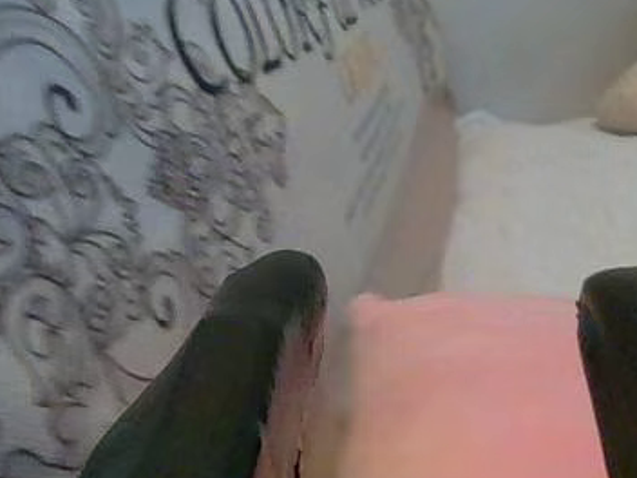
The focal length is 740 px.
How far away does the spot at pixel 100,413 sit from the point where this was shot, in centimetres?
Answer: 23.7 cm
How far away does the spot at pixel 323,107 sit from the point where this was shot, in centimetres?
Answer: 54.0 cm
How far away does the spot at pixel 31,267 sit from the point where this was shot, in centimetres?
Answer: 22.5 cm
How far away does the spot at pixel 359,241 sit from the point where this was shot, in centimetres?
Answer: 55.0 cm
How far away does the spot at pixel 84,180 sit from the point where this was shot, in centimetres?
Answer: 25.9 cm
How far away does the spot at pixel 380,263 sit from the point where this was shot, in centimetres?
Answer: 60.0 cm
